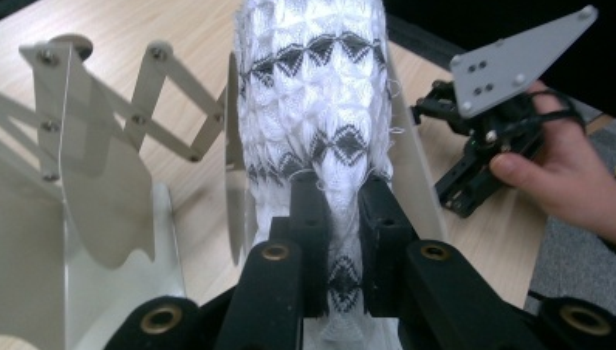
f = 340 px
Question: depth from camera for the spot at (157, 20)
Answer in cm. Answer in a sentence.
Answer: The spot at (157, 20) lies at roughly 39.9 cm from the camera.

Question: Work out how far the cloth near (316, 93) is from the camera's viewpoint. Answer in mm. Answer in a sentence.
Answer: Seen from the camera, the cloth near (316, 93) lies at a depth of 97 mm.

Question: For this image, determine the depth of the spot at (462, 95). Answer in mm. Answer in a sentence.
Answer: The distance from the camera to the spot at (462, 95) is 236 mm.

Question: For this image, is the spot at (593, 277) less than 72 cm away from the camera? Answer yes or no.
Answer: no

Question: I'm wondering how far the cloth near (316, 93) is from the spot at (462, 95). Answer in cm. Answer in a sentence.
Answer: The 3D distance between the spot at (462, 95) and the cloth near (316, 93) comes to 17.7 cm.

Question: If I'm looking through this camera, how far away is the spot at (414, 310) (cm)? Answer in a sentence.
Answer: The range from the camera to the spot at (414, 310) is 7.1 cm.

